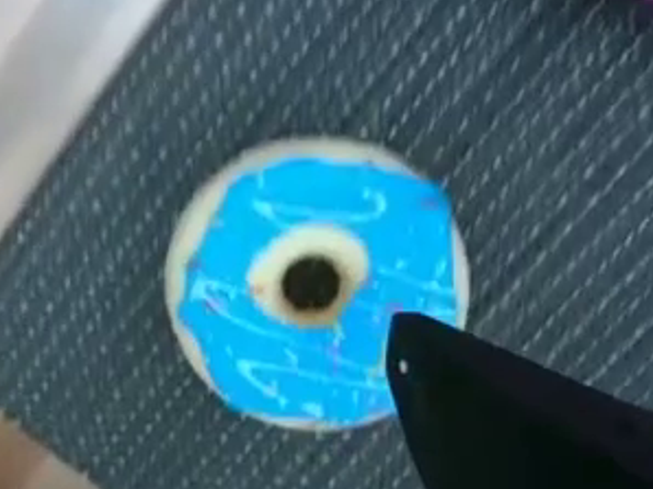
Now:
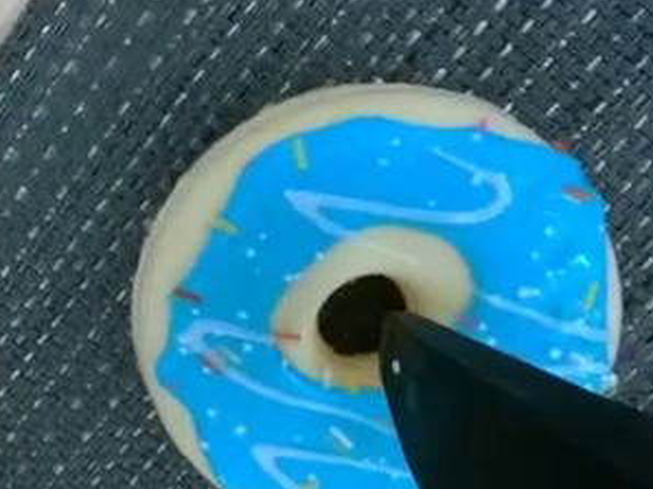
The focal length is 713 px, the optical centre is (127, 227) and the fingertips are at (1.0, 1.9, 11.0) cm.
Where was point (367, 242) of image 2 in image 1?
[304, 232]
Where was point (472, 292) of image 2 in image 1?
[369, 263]
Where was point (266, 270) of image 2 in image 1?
[243, 249]
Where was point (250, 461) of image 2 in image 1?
[235, 371]
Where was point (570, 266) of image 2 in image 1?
[426, 246]
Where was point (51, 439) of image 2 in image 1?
[112, 374]
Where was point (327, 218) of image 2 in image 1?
[278, 218]
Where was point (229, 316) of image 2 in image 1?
[221, 277]
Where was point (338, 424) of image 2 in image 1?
[289, 346]
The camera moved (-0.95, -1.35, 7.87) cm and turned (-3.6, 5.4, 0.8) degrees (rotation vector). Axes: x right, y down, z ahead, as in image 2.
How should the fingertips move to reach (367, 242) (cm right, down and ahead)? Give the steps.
In image 1: (304, 232)
Lens distortion: small
With the camera's turn undone = (304, 232) rotated by (3.6, -5.4, -0.8) degrees = (234, 185)
Disparity in x = 234 - 367 = -133 px
Pixels from centre = 234 - 127 = 107 px
Depth = (focal length * move right - pixels from centre * move ahead) / disparity = (713 * (-0.95) - 107 * 7.87) / (-133) = (-677.35 - 842.09) / (-133) = -1519.44 / (-133) = 11.4 cm
Right of the camera = (x - centre x) * depth / focal length = (367 - 127) * 11.4 / 713 = 3.8 cm
Down from the camera = (y - centre y) * depth / focal length = (242 - 227) * 11.4 / 713 = 0.2 cm
Offset = (right, down, depth) - fingertips = (3.8, 0.2, 11.4) - (1.0, 1.9, 11.0) = (2.8, -1.7, 0.4) cm
Between the fingers? maybe
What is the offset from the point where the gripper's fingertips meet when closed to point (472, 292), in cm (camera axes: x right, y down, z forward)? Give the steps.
In image 1: (369, 263)
Lens distortion: small
With the camera's turn undone = (369, 263) rotated by (3.6, -5.4, -0.8) degrees = (296, 215)
Disparity in x = 296 - 472 = -176 px
Pixels from centre = 296 - 127 = 169 px
Depth = (focal length * move right - pixels from centre * move ahead) / disparity = (713 * (-0.95) - 169 * 7.87) / (-176) = (-677.35 - 1330.03) / (-176) = -2007.38 / (-176) = 11.4 cm
Right of the camera = (x - centre x) * depth / focal length = (472 - 127) * 11.4 / 713 = 5.5 cm
Down from the camera = (y - centre y) * depth / focal length = (292 - 227) * 11.4 / 713 = 1.0 cm
Offset = (right, down, depth) - fingertips = (5.5, 1.0, 11.4) - (1.0, 1.9, 11.0) = (4.5, -0.9, 0.4) cm
Between the fingers? maybe
